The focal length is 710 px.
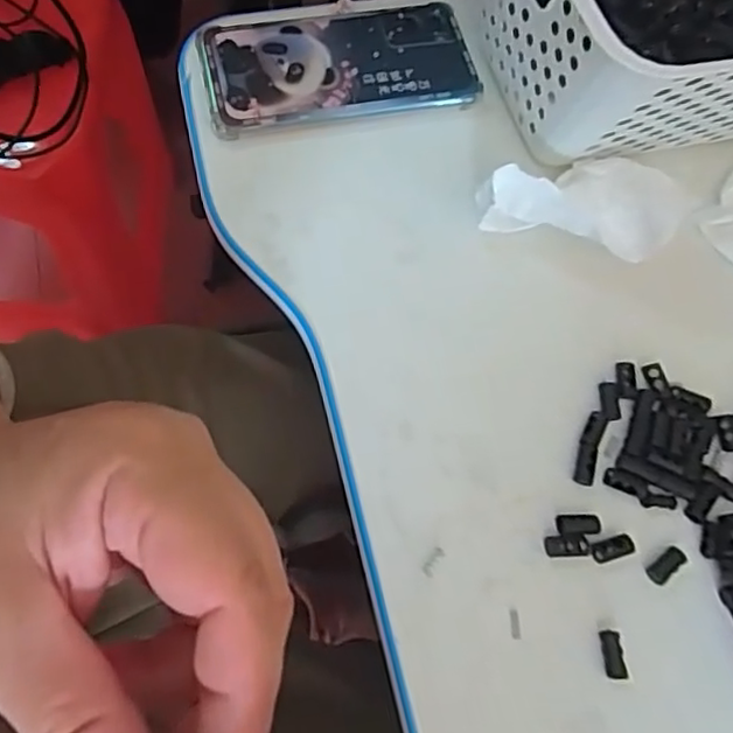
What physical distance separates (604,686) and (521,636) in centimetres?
3.9

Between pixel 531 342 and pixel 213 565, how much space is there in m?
0.278

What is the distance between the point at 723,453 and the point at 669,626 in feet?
0.295

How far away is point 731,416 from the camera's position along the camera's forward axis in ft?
1.375

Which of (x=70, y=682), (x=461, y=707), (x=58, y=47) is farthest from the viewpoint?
(x=58, y=47)

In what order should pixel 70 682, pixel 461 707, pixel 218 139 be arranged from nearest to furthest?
pixel 70 682, pixel 461 707, pixel 218 139

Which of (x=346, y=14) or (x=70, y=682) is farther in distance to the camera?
(x=346, y=14)

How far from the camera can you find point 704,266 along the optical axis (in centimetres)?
44.1

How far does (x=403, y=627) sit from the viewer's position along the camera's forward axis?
0.356 metres

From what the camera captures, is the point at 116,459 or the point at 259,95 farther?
the point at 259,95

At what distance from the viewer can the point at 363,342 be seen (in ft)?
1.264

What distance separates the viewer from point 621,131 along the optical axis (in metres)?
0.401

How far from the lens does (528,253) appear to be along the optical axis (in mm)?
414

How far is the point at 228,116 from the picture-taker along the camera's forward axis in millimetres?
386

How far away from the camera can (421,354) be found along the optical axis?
1.282ft

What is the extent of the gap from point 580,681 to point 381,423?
0.449ft

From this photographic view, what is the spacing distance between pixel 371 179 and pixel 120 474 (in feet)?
0.948

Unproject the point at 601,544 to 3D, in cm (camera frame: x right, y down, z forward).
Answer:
(10.4, 7.6, 38.5)

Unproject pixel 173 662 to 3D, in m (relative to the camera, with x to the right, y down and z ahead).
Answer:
(-0.050, 0.070, 0.187)

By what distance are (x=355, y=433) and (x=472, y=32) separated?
10.66 inches

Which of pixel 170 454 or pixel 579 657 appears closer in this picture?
pixel 170 454

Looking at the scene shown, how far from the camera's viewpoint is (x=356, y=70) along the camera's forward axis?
1.357 feet

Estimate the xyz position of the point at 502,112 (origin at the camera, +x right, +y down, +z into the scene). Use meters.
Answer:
(0.079, -0.159, 0.434)
